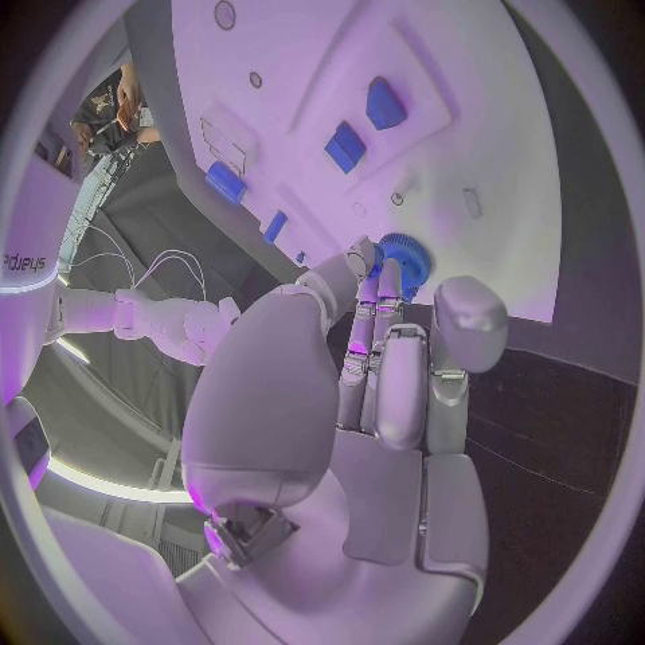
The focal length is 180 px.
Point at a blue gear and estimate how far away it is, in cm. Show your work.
Location: (415, 262)
Endpoints: (397, 234), (420, 286)
Apparent size = sqrt((420 - 397)^2 + (286 - 234)^2) = 57 px
Actual size: about 5.1 cm
Depth = focal length * actual size / apparent size = 180 * 5.1 / 57 = 16.1 cm
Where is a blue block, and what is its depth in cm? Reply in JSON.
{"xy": [346, 148], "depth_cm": 9.5}
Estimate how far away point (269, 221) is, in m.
0.292
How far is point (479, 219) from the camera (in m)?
0.093
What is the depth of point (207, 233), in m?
1.079
